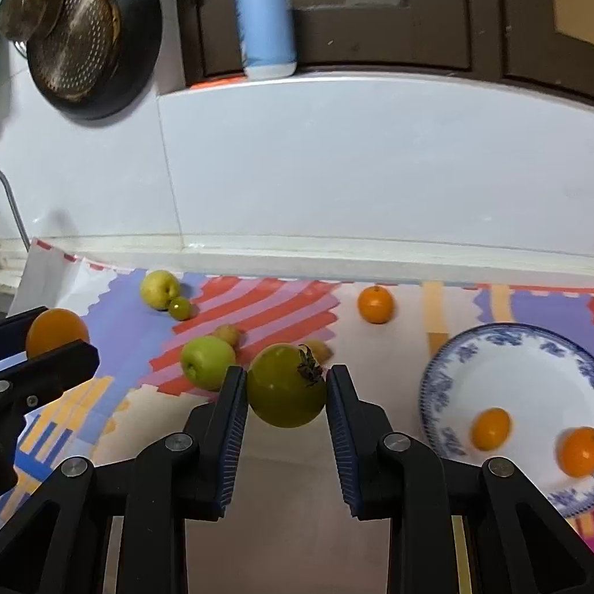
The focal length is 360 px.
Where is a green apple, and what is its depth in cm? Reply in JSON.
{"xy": [207, 362], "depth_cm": 28.7}
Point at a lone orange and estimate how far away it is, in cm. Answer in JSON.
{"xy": [376, 305], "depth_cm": 35.7}
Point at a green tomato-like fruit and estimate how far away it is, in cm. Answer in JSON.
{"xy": [284, 386], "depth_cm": 10.5}
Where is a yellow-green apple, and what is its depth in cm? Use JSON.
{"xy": [159, 288], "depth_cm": 39.7}
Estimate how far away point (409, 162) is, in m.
0.345
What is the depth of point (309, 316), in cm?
38.8
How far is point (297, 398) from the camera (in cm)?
10.5
